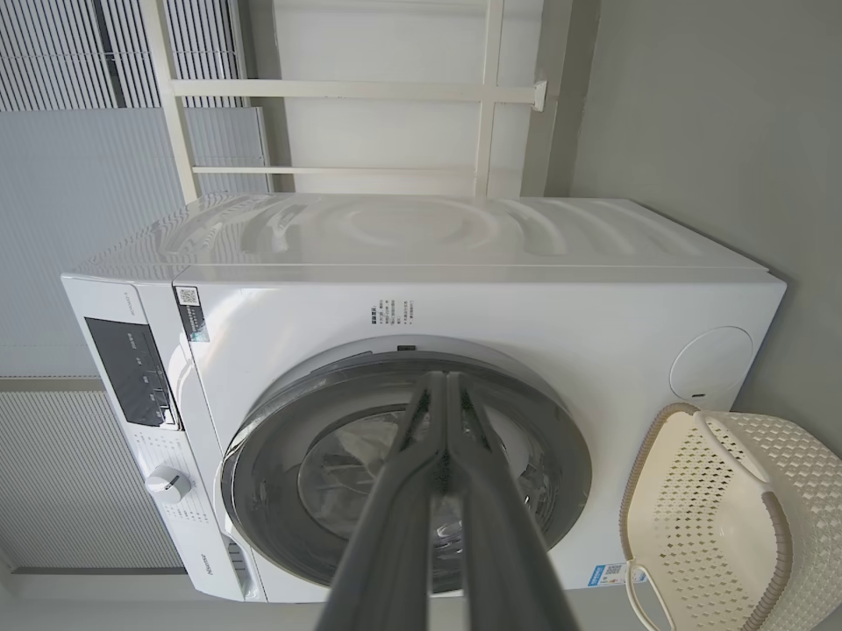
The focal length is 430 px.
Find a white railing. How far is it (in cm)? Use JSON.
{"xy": [481, 93], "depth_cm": 105.6}
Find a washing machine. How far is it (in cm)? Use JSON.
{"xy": [275, 309], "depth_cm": 44.1}
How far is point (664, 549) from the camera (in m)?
0.583
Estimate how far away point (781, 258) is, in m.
0.493
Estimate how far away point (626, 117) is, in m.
0.853
